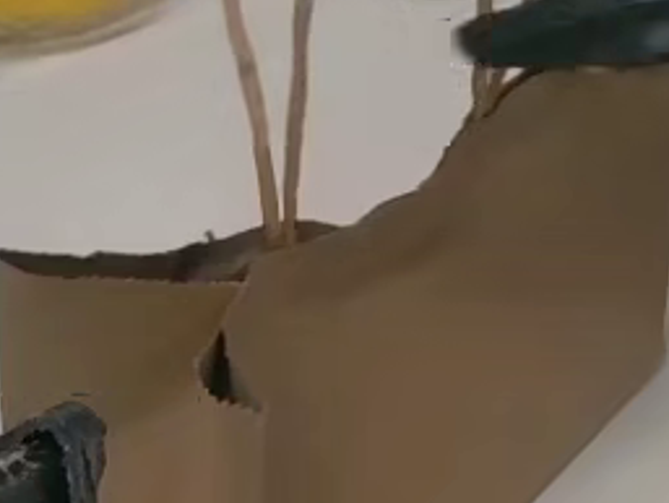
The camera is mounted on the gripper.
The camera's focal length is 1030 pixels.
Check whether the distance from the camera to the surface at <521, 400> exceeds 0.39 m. No.
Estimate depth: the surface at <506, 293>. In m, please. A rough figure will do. Its depth is about 0.25 m.
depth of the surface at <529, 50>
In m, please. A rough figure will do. It's roughly 0.23 m from the lens.
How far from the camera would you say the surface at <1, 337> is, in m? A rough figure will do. Depth: 0.21 m.
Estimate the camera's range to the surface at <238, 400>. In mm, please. I'd estimate 189 mm.
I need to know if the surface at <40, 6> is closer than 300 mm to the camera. No.
